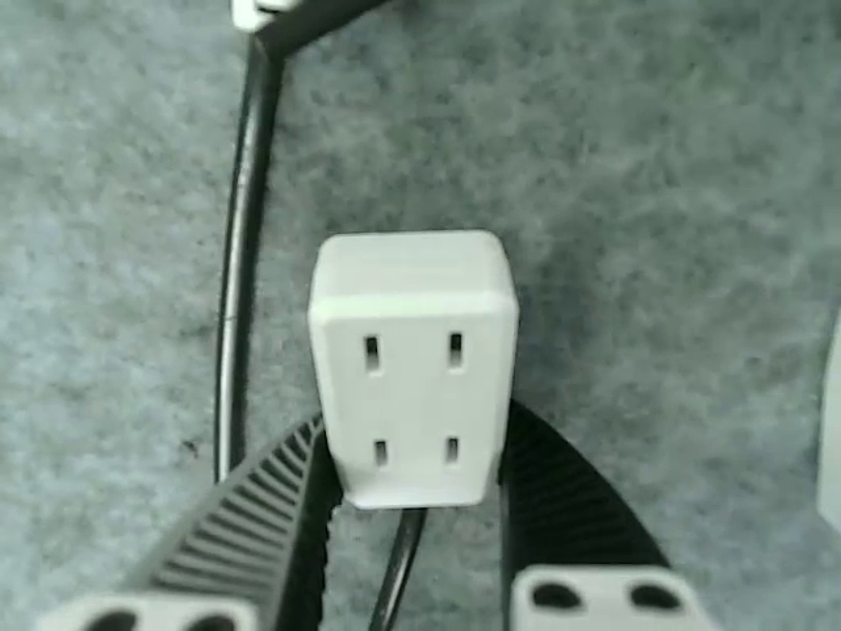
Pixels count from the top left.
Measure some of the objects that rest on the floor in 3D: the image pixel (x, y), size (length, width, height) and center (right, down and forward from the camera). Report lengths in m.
- white plastic object: [413, 335], [0.050, 0.029, 0.018], [-0.001, 0.012, 0.098] m

